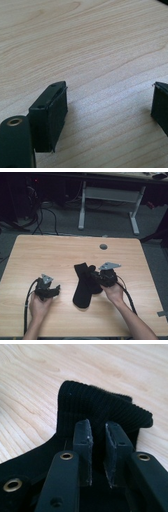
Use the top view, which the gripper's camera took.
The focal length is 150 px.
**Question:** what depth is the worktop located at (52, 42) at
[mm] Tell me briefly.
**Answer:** The distance between the lens and the worktop located at (52, 42) is 143 mm.

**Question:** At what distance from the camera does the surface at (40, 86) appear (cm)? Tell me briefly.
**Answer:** The surface at (40, 86) sits 12.0 cm from the camera.

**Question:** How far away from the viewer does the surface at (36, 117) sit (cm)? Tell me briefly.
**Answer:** The distance between the lens and the surface at (36, 117) is 6.7 cm.

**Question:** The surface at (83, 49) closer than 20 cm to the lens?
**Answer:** Yes.

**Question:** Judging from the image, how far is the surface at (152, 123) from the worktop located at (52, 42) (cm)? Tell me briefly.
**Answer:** The distance of the surface at (152, 123) from the worktop located at (52, 42) is about 10.9 cm.

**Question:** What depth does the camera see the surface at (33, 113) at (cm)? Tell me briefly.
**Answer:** The range from the camera to the surface at (33, 113) is 6.6 cm.

